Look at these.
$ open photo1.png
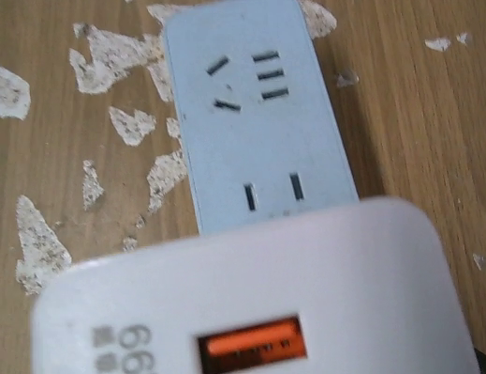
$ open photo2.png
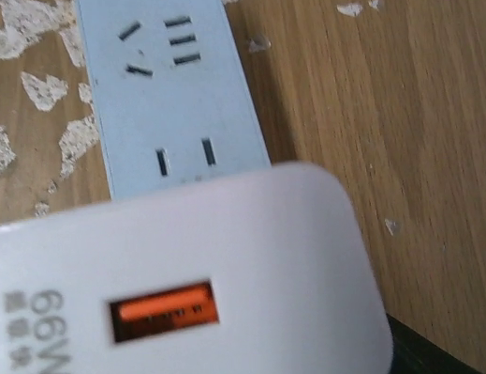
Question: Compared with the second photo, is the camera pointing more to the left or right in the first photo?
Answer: left

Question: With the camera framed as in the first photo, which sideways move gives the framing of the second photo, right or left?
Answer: right

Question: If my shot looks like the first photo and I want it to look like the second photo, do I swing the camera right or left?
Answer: right

